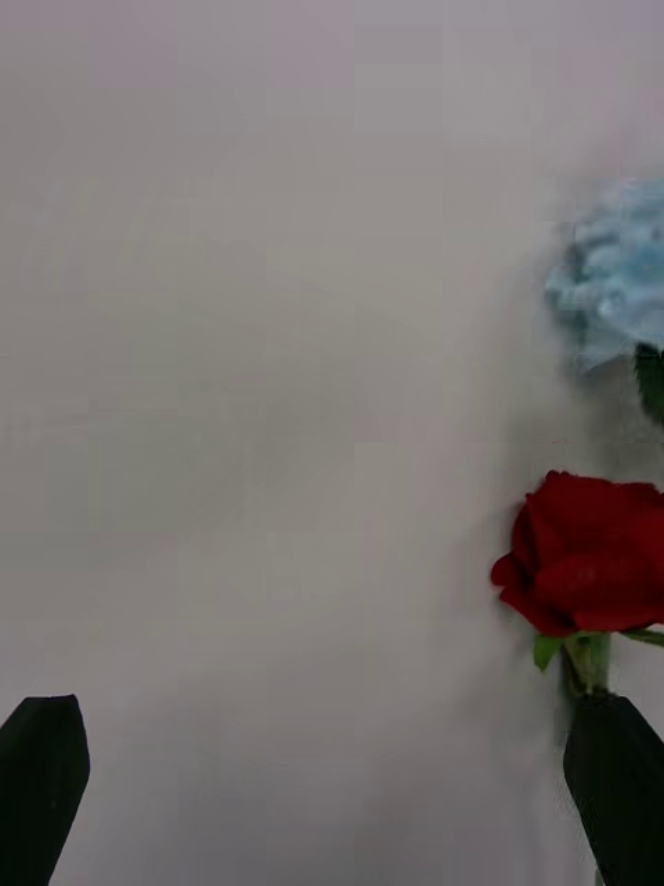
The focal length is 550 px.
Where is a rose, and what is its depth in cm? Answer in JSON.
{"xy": [570, 551], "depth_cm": 21.6}
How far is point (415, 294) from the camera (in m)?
0.26
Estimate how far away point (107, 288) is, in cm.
19.2
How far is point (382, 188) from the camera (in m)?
0.25
